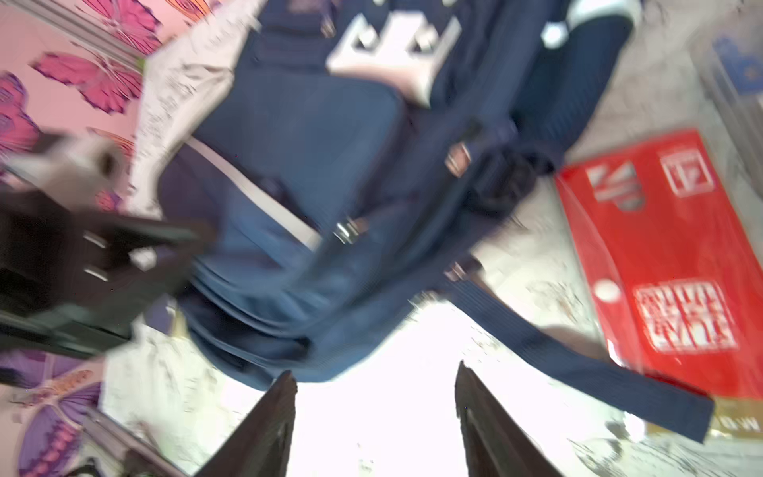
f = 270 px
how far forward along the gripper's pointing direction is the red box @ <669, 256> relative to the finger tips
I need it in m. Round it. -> ~0.08 meters.
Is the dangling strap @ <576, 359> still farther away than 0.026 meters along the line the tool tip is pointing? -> Yes.
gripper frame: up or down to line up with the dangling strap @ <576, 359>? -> Down.
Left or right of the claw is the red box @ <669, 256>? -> Right.
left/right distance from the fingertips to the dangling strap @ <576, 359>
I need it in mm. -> Right 133 millimeters.
